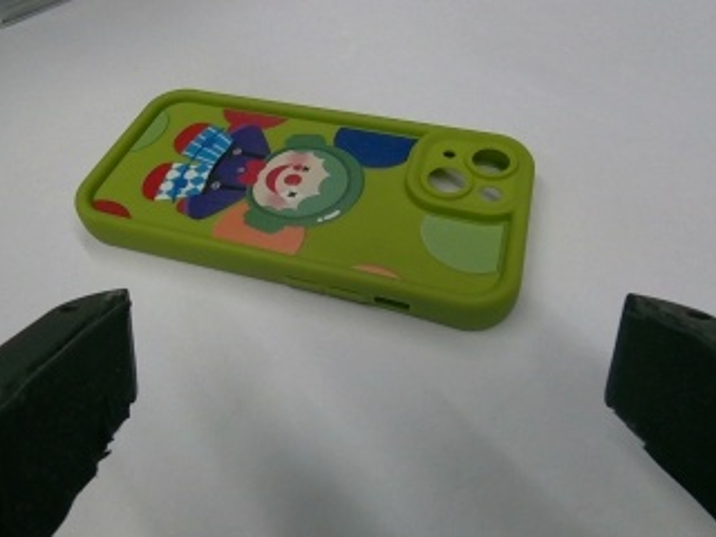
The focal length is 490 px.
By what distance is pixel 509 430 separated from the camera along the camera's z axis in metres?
0.127

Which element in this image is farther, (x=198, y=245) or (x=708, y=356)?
(x=198, y=245)

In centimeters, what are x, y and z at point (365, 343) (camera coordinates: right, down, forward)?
(0.2, 2.2, 14.2)

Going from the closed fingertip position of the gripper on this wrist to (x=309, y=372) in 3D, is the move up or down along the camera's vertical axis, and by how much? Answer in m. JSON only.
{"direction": "down", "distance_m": 0.023}

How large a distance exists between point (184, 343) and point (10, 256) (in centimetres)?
8.0

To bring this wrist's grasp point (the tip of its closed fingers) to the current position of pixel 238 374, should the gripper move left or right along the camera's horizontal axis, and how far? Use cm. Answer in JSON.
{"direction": "left", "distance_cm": 3.5}

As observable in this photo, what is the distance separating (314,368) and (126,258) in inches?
3.09

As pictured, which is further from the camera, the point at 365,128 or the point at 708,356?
the point at 365,128

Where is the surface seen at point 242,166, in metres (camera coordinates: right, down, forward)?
(-0.042, -0.037, 0.172)

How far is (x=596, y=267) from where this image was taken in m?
0.157

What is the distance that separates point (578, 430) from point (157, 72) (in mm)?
229

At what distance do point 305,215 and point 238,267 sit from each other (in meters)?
0.027

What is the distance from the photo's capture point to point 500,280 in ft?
0.466

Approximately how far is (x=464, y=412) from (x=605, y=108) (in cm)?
14.5

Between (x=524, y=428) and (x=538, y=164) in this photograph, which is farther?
(x=538, y=164)

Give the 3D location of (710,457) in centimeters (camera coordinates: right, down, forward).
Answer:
(5.1, 2.8, 7.5)

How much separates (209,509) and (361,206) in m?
0.098

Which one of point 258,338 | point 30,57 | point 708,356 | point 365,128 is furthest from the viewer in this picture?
point 30,57

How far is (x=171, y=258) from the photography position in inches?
6.35

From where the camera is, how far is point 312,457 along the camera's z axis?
0.406 feet

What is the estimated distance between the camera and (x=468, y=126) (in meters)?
0.199

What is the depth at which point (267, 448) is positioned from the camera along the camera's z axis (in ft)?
0.410

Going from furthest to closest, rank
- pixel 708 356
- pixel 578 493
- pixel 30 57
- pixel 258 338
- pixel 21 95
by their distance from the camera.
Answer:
pixel 30 57 > pixel 21 95 > pixel 258 338 > pixel 578 493 > pixel 708 356

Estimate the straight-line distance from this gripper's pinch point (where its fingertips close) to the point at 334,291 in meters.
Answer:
0.035

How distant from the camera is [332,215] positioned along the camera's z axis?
15.8 centimetres

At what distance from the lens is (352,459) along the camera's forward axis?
0.405 ft

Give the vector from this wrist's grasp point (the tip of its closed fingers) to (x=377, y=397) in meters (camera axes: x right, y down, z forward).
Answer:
(0.005, 0.028, 0.020)
